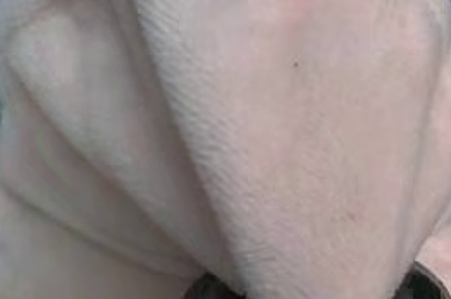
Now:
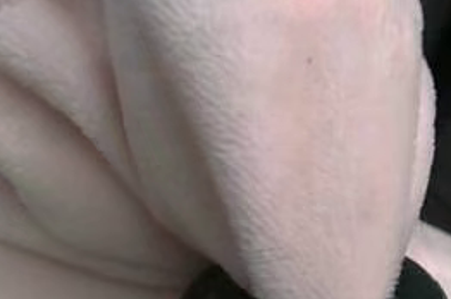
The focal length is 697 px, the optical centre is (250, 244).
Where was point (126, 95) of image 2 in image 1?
moved
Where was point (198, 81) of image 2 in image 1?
moved
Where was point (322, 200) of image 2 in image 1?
moved
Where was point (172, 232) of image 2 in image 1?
moved
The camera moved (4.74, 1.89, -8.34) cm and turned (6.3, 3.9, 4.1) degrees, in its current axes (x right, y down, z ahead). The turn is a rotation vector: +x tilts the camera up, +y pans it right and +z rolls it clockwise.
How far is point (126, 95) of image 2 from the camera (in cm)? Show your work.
In image 1: it moved, so can't triangulate
Depth ≈ 7.6 cm
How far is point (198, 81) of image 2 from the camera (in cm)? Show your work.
In image 1: it moved, so can't triangulate
Depth ≈ 6.5 cm
